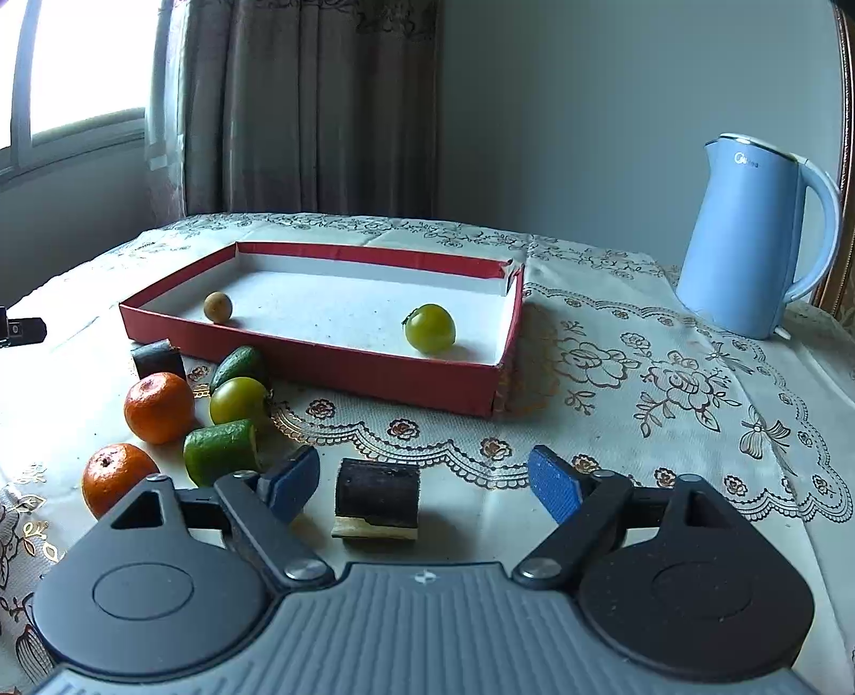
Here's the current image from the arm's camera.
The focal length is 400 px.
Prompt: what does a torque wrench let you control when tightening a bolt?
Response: It lets you control how much torque is applied to the bolt.

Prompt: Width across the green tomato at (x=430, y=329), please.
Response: 3.5 centimetres

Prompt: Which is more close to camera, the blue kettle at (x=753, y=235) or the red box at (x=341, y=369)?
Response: The red box

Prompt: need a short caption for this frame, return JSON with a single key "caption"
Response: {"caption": "Gripper facing produce and a shallow open box on a patterned tablecloth"}

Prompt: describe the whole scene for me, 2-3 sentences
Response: A two-fingered gripper points at a table covered with a pale floral cloth, with oranges, cut green and dark-skinned pieces and a round green fruit on the left. Behind them is a shallow red-sided box with two round items inside, and a kettle stands on the right. A window and curtain are in the background on the left.

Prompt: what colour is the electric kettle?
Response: The kettle is light blue.

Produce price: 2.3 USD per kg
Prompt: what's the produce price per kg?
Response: The produce price is 2.3 USD per kg.

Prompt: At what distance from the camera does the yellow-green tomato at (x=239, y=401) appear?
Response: 19.4 centimetres

